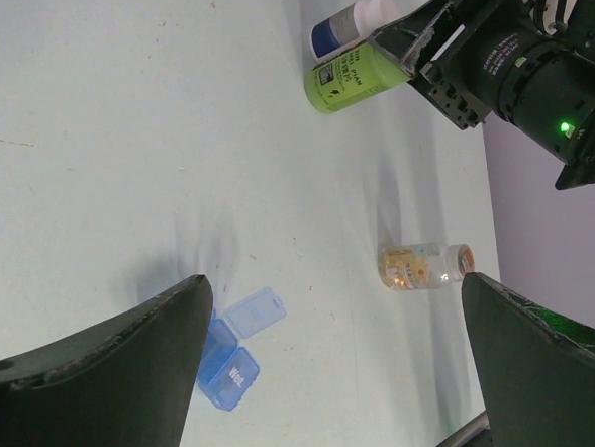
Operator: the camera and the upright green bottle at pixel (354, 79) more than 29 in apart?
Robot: No
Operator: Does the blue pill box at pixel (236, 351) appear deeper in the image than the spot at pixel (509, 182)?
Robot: No
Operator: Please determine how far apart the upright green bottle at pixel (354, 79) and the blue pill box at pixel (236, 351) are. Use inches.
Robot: 9.8 in
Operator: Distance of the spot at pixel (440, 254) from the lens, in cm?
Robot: 43.9 cm
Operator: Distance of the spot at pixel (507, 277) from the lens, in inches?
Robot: 31.6 in
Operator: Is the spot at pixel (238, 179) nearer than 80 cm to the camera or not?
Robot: Yes
